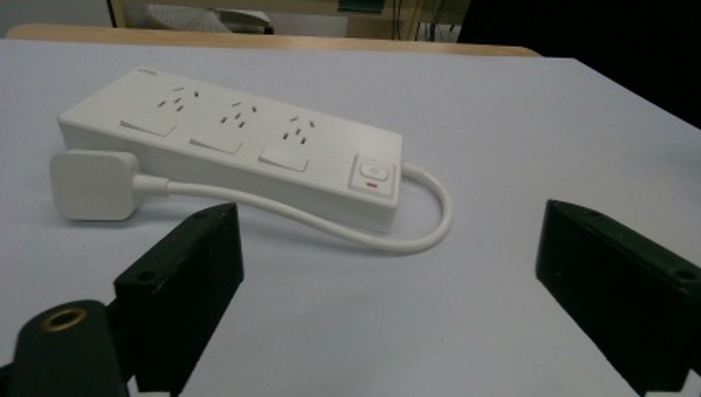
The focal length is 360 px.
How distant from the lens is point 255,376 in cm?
15.7

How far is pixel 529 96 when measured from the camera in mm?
463

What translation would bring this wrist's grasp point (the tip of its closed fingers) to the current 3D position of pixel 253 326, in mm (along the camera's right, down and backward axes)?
(-56, 54, -59)

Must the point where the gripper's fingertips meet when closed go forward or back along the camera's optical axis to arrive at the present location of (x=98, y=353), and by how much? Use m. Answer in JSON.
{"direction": "back", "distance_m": 0.062}

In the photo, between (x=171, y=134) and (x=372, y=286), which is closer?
(x=372, y=286)

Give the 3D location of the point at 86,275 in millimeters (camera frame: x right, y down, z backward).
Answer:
(-130, 38, -175)

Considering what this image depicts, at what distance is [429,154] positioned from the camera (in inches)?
12.41

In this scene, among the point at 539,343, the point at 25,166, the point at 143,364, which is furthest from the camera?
the point at 25,166

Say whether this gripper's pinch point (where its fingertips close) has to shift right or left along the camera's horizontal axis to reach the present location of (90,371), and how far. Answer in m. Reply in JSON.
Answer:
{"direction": "left", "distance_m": 0.045}

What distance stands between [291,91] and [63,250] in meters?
0.23

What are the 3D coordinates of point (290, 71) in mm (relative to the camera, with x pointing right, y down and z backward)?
(-64, -134, -380)

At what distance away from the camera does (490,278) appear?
0.22 metres

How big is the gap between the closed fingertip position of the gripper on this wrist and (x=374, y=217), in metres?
0.11

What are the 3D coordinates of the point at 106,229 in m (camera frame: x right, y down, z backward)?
(-0.135, 0.017, -0.196)

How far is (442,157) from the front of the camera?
315mm

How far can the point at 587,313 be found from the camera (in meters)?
0.08

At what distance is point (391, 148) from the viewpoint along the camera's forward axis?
0.27 meters

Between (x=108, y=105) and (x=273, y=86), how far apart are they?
0.15 metres

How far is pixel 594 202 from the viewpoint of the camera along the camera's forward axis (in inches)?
12.26

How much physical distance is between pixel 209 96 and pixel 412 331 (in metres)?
0.21

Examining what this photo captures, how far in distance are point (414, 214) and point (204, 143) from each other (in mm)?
146

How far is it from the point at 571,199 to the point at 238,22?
2161mm

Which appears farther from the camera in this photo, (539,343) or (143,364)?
(539,343)

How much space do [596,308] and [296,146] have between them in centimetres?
19.6

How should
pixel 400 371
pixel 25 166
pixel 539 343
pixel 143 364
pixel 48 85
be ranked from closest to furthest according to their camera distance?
pixel 143 364 < pixel 400 371 < pixel 539 343 < pixel 25 166 < pixel 48 85

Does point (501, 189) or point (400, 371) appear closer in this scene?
point (400, 371)

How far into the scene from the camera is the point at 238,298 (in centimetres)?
18.2
